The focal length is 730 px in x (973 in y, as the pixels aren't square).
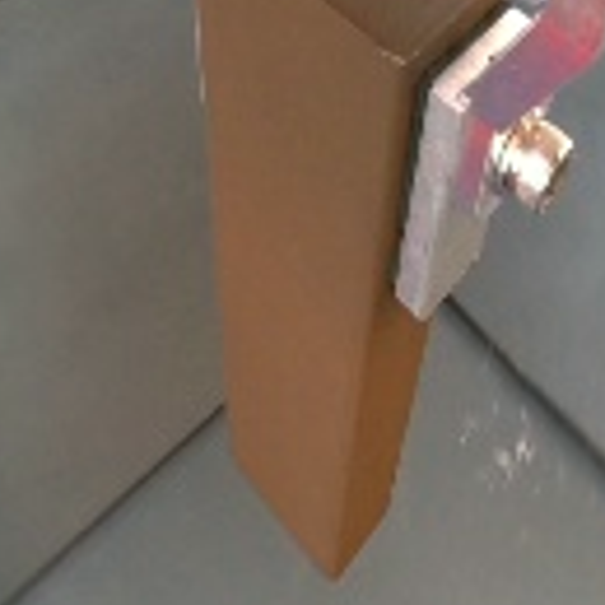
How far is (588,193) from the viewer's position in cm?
44.6

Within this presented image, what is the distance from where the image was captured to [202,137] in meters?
0.427

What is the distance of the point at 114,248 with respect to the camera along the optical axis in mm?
403

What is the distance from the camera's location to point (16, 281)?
376mm

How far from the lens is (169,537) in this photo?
0.410m

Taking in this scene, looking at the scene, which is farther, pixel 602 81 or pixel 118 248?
pixel 602 81

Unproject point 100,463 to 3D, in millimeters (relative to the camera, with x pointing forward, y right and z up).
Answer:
(405, -114, -68)

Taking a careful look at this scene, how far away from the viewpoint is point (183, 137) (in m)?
0.421

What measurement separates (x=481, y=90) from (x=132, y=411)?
0.339 meters

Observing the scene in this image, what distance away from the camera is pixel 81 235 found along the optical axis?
393 mm

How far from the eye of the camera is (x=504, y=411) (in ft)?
1.505

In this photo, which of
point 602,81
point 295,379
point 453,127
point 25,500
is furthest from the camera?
point 602,81

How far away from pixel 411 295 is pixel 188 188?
1.014ft

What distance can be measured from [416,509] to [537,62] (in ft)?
1.133

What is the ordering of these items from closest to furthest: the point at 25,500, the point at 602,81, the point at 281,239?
the point at 281,239 → the point at 25,500 → the point at 602,81

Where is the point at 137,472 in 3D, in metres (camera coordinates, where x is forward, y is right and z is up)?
(0.417, -0.095, -0.073)

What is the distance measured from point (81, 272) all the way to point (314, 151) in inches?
11.51

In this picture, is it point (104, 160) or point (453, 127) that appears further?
point (104, 160)

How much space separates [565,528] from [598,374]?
0.072m

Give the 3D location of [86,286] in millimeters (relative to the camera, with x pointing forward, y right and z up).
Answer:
(396, -118, 7)

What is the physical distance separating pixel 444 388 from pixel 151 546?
7.65 inches

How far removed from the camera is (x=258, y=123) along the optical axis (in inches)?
5.49

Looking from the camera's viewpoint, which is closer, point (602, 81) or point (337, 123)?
point (337, 123)
